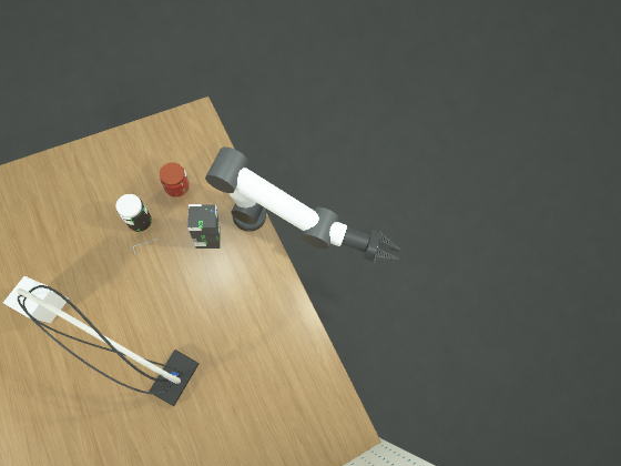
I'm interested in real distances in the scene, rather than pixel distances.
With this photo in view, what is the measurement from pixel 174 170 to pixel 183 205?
0.125 meters

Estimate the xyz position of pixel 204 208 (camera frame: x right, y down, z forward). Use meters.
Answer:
(-0.290, -0.068, 1.102)

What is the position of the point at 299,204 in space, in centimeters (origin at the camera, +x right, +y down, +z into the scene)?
(-3.0, -7.8, 112.5)

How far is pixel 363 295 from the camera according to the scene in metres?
1.972

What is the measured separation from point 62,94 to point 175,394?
1.765m

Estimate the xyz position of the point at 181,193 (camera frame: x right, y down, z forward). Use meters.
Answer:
(-0.415, -0.126, 1.291)

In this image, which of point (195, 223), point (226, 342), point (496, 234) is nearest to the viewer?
point (195, 223)

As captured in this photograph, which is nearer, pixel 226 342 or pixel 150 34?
pixel 226 342

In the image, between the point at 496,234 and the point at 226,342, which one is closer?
the point at 226,342

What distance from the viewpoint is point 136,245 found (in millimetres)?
1237

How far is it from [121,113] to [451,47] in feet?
6.517

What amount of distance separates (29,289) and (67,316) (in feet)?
0.648

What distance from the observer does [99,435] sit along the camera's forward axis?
1064mm

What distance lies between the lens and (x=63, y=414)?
1.066 metres

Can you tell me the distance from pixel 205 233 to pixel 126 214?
230mm

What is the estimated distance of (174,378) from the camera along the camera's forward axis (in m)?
1.014

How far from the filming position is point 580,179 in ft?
7.834

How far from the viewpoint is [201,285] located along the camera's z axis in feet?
4.040

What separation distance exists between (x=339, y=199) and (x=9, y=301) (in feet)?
4.858

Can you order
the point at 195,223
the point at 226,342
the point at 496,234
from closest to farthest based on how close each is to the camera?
the point at 195,223 → the point at 226,342 → the point at 496,234

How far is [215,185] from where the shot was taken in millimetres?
1077

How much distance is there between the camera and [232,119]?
2172 millimetres
